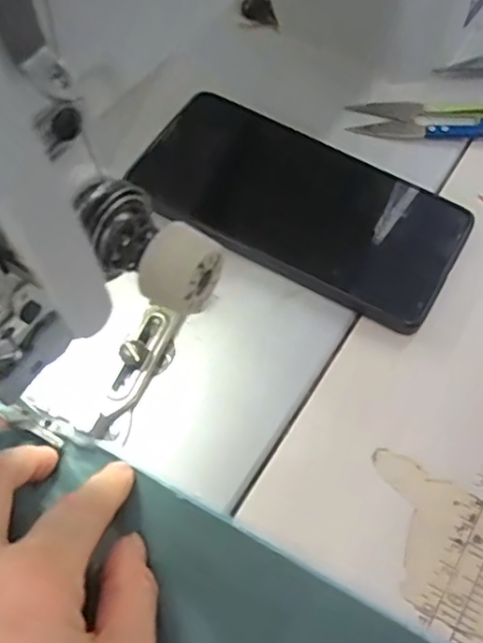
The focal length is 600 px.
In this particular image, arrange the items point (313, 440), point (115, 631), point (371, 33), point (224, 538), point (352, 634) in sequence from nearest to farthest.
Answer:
point (115, 631) < point (352, 634) < point (224, 538) < point (313, 440) < point (371, 33)

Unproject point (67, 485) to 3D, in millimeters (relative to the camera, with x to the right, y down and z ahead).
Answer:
(-71, 68, 250)

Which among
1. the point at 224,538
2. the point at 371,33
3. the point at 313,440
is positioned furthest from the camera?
the point at 371,33

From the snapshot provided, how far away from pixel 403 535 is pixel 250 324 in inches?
4.57

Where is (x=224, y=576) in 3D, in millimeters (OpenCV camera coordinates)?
(-7, 98, 222)

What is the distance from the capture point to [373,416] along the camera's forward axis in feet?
0.844

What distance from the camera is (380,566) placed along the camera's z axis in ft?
0.737

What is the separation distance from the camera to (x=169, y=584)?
8.77 inches

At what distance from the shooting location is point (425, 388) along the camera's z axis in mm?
264

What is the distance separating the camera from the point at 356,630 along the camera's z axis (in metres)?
0.208

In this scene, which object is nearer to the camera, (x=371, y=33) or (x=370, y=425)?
(x=370, y=425)

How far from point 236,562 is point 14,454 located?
91 millimetres

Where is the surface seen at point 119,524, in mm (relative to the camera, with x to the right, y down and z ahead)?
(-47, 80, 233)

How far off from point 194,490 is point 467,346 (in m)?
0.142

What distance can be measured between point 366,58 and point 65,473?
274 millimetres

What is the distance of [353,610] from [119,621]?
8.6cm

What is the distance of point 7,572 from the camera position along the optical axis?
0.525 ft

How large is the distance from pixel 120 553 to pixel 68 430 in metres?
0.061

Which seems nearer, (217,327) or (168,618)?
(168,618)

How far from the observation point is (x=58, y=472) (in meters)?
0.252

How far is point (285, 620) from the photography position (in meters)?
0.213

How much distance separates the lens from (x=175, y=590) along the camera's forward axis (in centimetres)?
22.1

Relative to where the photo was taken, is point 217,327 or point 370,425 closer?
point 370,425
